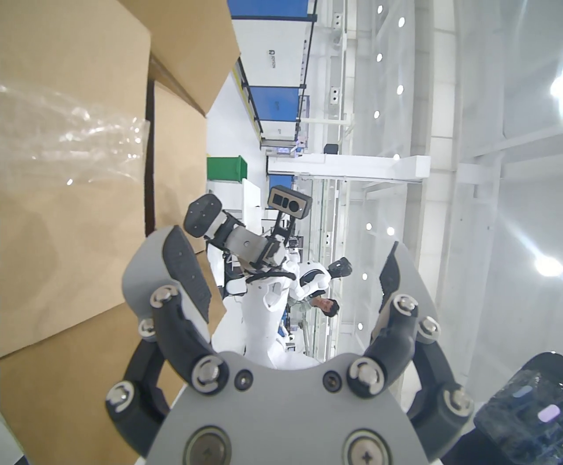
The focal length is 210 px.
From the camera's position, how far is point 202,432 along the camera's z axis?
0.046m

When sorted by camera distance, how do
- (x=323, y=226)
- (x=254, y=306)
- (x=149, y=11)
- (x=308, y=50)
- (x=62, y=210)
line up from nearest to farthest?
(x=62, y=210) → (x=149, y=11) → (x=254, y=306) → (x=308, y=50) → (x=323, y=226)

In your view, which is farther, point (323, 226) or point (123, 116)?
point (323, 226)

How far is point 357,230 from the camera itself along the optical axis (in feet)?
20.711

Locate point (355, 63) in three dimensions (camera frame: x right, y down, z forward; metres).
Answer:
(1.754, -4.454, 5.349)

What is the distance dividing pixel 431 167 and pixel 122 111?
546.7 centimetres

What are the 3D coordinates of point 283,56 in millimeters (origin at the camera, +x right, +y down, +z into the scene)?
(-66, -2460, 2853)

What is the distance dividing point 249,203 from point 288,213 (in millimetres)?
1468

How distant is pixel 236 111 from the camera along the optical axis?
11.336 ft

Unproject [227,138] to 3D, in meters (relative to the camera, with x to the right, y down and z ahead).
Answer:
(-0.899, -1.384, 3.071)

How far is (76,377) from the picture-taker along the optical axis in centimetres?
12.4

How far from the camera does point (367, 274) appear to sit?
6.225m

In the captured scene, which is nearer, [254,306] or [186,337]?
[186,337]

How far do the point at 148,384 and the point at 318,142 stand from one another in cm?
652.7

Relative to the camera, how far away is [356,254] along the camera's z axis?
6330 mm

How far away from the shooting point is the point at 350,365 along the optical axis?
58 mm

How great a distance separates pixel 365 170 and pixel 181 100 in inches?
221.88

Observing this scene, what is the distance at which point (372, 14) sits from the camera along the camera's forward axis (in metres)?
4.994

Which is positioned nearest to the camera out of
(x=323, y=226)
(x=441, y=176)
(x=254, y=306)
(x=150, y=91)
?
(x=150, y=91)

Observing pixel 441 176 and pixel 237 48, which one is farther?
pixel 441 176

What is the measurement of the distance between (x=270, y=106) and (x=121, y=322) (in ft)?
15.609

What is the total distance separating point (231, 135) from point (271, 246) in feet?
11.364

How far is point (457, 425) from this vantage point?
0.053 m
